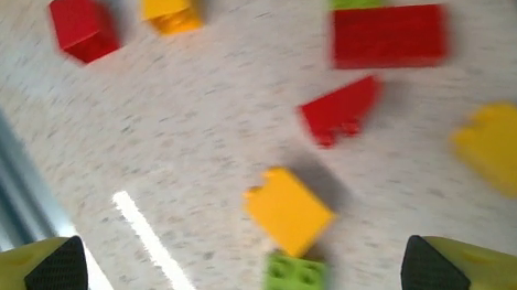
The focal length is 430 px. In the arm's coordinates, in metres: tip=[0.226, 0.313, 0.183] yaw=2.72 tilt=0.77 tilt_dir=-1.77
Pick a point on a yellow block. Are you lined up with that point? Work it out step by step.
Yellow block: pixel (504, 143)
Going straight down, the gripper lands at: (301, 237)
Error right in the image ≈ 0.102 m
Error up in the image ≈ 0.044 m
Image right, in the arm's axes = (cos(yaw), sin(yaw)) = (cos(2.72), sin(2.72)) = (-0.912, 0.409)
Image up, in the arm's axes = (-sin(yaw), cos(yaw)) = (-0.409, -0.912)
Move = error right × image right + error up × image up = 0.102 × (-0.912, 0.409) + 0.044 × (-0.409, -0.912) = (-0.111, 0.002) m
Goal = tip + move = (0.226, 0.313) + (-0.111, 0.002) = (0.115, 0.315) m
Length of the move = √((-0.111)² + 0.002²) = 0.111 m
Lined up (within 0.02 m)? 0.111 ≥ 0.02, so no
